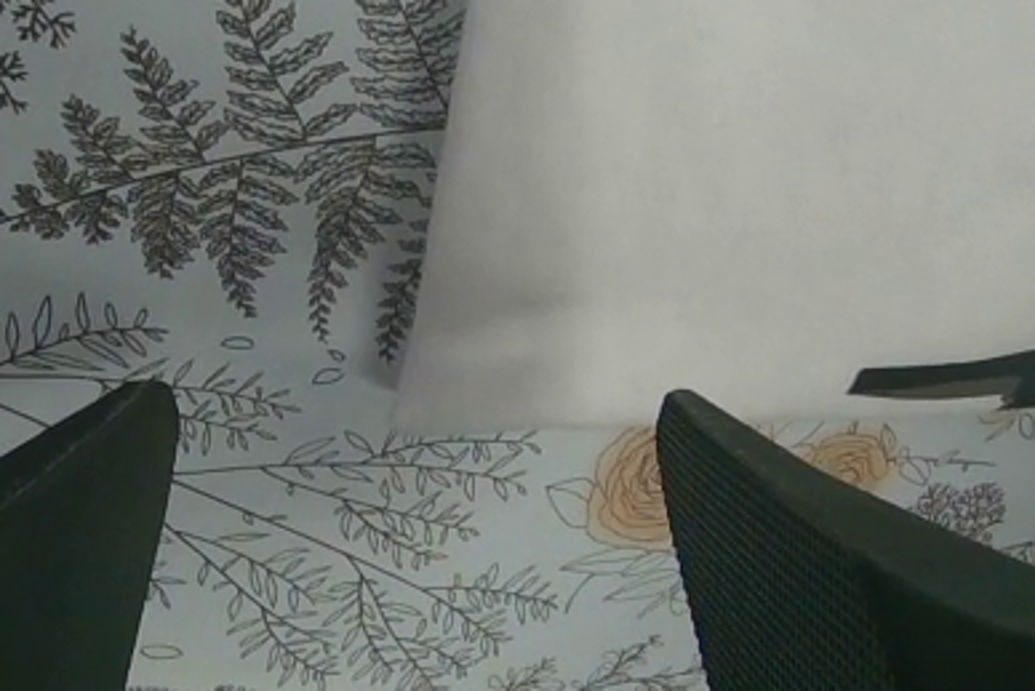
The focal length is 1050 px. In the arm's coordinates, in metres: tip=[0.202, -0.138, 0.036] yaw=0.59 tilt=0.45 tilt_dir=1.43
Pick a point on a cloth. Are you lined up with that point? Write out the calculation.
Cloth: pixel (878, 28)
Going straight down, the gripper lands at: (362, 320)
Offset right in the image: about 0.077 m
Offset up in the image: about 0.046 m
Image right, in the arm's axes = (cos(yaw), sin(yaw)) = (cos(0.59), sin(0.59)) = (0.831, 0.556)
Image up, in the arm's axes = (-sin(yaw), cos(yaw)) = (-0.556, 0.831)
Move = offset right * image right + offset up * image up = 0.077 * (0.831, 0.556) + 0.046 * (-0.556, 0.831) = (0.038, 0.081) m
New position = tip + move = (0.202, -0.138) + (0.038, 0.081) = (0.240, -0.057) m
Distance to move = sqrt(0.038^2 + 0.081^2) = 0.089 m
Lined up (within 0.02 m)? 0.089 >= 0.02, so no
